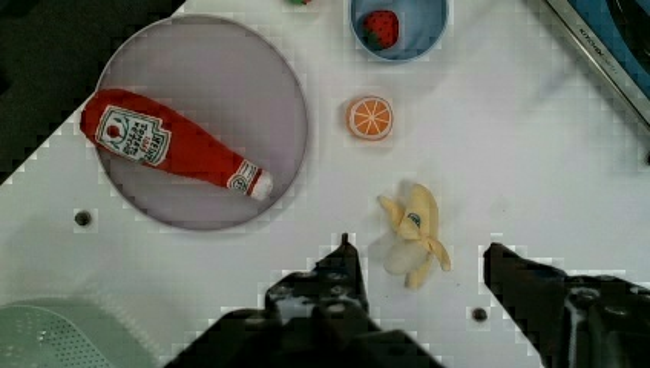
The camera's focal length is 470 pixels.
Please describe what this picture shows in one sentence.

The picture shows a white surface viewed from above, holding a plush ketchup bottle on a round plate, a toy strawberry in a blue bowl, an orange slice toy and a partly peeled plush banana, with black gripper fingers at the lower edge.

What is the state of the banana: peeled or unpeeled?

The banana appears partly peeled, with its peel spread outward.

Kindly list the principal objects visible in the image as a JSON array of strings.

["plush ketchup bottle", "round plate", "blue bowl", "toy strawberry", "orange slice toy", "plush banana", "pale green perforated container", "black gripper fingers"]

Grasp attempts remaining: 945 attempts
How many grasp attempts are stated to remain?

There are 945 grasp attempts remaining.

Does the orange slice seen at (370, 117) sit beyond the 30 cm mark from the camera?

Yep.

